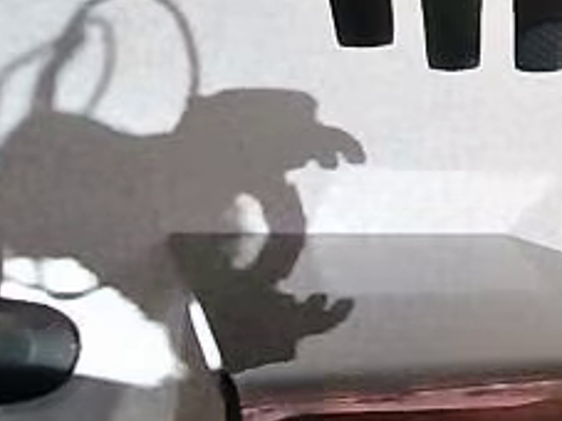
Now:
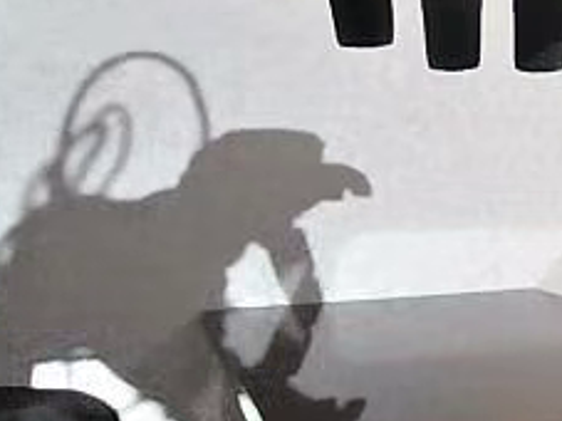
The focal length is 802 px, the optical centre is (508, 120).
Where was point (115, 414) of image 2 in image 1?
[75, 328]
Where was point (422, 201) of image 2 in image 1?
[398, 139]
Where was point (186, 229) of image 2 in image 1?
[157, 150]
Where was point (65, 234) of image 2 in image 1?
[40, 148]
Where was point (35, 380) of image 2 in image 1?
out of view
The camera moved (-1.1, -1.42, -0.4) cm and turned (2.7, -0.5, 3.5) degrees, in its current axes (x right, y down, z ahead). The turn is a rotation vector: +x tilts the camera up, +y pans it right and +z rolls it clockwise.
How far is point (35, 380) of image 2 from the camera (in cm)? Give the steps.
In image 1: out of view, so can't triangulate
Depth by eye ≈ 50.2 cm
